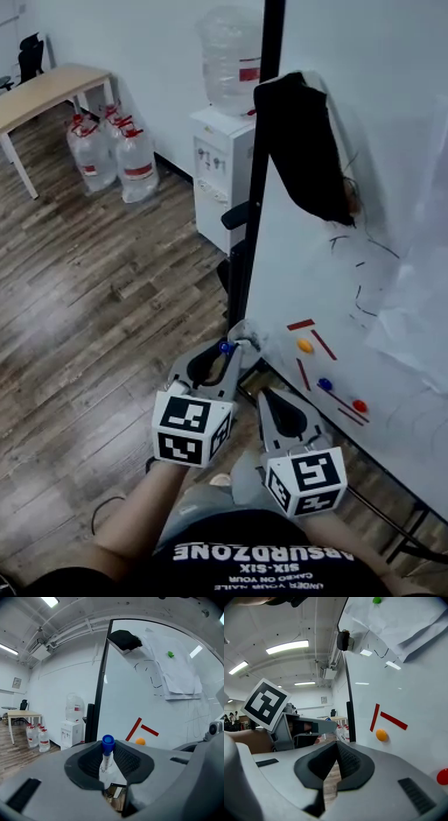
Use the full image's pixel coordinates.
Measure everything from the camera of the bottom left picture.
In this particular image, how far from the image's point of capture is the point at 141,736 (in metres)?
0.183

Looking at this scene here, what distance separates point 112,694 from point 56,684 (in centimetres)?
193.4

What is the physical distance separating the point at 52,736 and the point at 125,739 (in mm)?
2065

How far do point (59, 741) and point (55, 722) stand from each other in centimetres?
50.7

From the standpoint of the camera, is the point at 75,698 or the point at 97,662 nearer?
the point at 75,698

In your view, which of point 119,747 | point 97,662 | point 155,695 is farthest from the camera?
point 97,662

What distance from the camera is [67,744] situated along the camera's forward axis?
90.9cm

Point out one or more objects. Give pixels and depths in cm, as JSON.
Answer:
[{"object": "marker", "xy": [105, 757], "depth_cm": 10.9}]

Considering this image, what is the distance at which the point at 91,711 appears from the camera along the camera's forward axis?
19.9 centimetres

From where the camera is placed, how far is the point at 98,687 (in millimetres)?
207

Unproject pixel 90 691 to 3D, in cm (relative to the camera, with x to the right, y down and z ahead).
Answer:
(-40.8, -32.4, 116.3)

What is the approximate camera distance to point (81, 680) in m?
1.215

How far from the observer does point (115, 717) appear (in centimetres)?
19.8

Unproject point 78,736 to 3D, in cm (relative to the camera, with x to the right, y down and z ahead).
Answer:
(-58.9, 50.0, 104.1)

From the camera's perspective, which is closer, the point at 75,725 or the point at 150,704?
the point at 150,704

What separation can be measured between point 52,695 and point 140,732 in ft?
6.850

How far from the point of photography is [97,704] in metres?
0.206

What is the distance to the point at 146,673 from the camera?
0.187m
